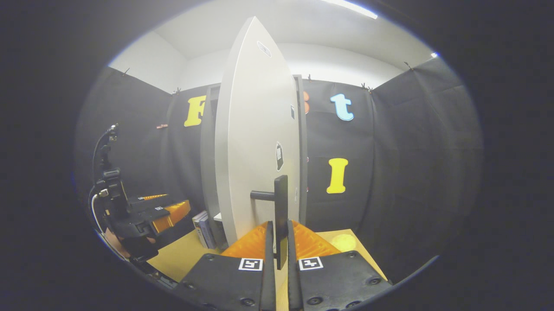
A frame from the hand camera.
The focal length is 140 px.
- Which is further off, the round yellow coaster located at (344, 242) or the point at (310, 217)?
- the point at (310, 217)
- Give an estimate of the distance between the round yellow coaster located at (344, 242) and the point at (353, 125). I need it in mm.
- about 908 millimeters
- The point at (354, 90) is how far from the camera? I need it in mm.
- about 951 millimeters
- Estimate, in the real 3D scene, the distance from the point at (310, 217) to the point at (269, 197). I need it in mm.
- about 1016 millimeters
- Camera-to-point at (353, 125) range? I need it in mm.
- about 935 millimeters
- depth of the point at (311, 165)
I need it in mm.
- about 967 millimeters
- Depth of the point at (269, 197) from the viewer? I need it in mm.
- about 127 millimeters
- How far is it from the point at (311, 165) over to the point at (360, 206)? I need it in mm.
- about 591 millimeters
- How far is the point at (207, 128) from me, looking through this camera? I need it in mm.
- about 393 millimeters
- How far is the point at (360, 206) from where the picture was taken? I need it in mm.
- about 939 millimeters
